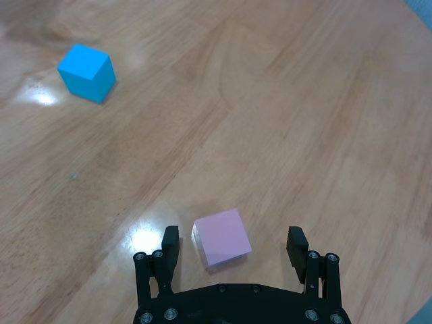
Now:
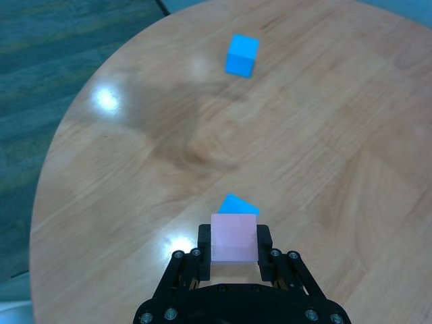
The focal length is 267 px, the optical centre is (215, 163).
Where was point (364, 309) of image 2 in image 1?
[227, 138]
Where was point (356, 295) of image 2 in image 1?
[220, 129]
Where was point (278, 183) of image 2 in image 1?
[142, 51]
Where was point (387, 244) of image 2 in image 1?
[250, 88]
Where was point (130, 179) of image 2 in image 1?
out of view
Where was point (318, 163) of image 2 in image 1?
[183, 32]
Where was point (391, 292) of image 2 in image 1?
[253, 123]
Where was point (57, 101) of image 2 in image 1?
out of view
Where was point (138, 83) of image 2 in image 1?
out of view
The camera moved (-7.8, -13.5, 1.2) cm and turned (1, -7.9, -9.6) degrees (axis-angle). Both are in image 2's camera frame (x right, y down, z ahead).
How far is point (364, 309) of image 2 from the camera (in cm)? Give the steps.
In image 1: (227, 138)
Lens distortion: small
Without the rotation = (227, 138) rotated by (-1, 7.9, 9.6) degrees = (268, 148)
Shift in y = 148 - 309 = -161 px
Pixels from centre = 148 - 163 = -15 px
Depth = (focal length * move down - pixels from centre * move ahead) / shift = (267 * (-13.5) - (-15) * 1.2) / (-161) = (-3604.5 - (-18)) / (-161) = -3586.5 / (-161) = 22.3 cm
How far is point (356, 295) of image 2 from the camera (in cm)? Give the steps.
In image 1: (220, 129)
Lens distortion: small
Without the rotation = (220, 129) rotated by (-1, 7.9, 9.6) degrees = (262, 138)
Shift in y = 138 - 295 = -157 px
Pixels from centre = 138 - 163 = -25 px
Depth = (focal length * move down - pixels from centre * move ahead) / shift = (267 * (-13.5) - (-25) * 1.2) / (-157) = (-3604.5 - (-30)) / (-157) = -3574.5 / (-157) = 22.8 cm
